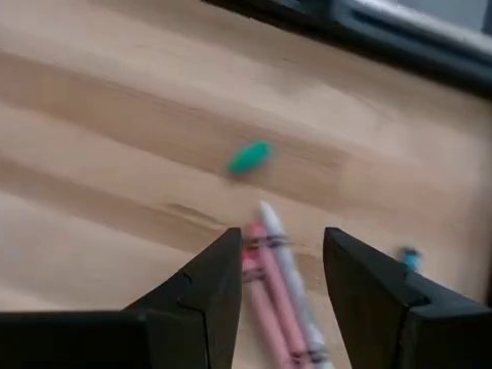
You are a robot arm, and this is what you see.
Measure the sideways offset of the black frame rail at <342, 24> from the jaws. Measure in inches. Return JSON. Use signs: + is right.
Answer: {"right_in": 1.4}
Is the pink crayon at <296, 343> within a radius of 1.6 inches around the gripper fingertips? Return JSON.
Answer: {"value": false}
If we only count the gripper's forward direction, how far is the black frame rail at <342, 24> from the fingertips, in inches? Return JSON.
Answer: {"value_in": 4.1}
